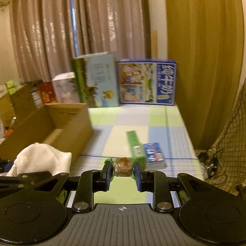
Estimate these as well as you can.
Question: What's the range from the camera to the small wrapped sweet at pixel <122, 166>?
Answer: About 13.2 centimetres.

Question: the surface at <62, 65> further than 70 centimetres from cam
(yes/no)
Answer: Yes.

Question: What's the z-distance of the surface at <76, 150> from the camera?
Answer: About 43.8 centimetres.

Question: The surface at <179, 158> and the small wrapped sweet at pixel <122, 166>: distance?
Answer: About 34.3 centimetres.

